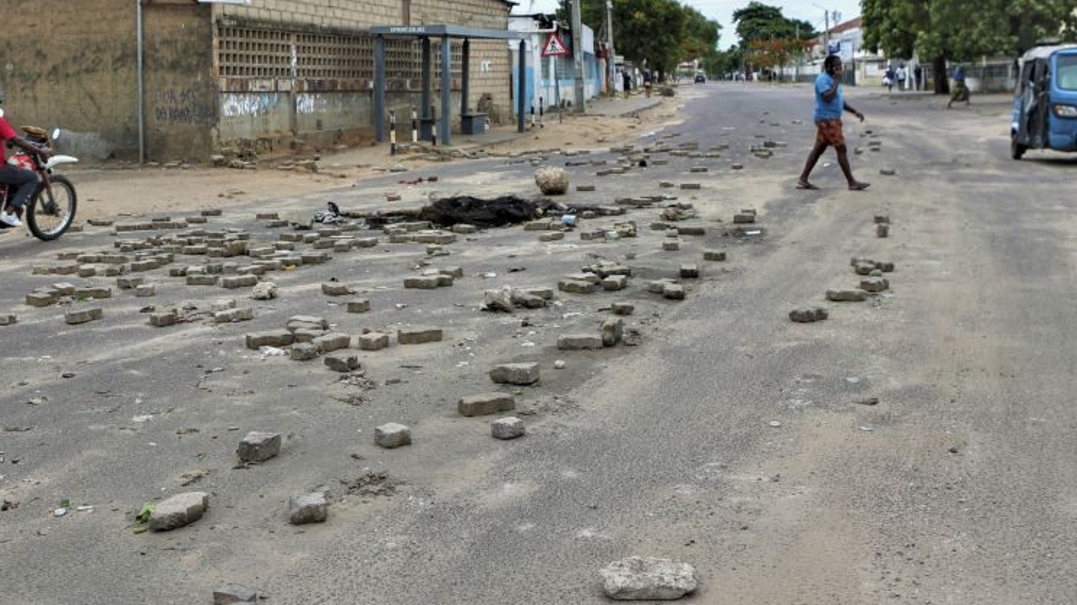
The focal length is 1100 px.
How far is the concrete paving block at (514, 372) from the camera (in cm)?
532.8
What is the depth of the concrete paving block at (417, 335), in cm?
618.0
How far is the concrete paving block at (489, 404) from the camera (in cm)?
482.0
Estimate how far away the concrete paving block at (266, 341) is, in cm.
616.0
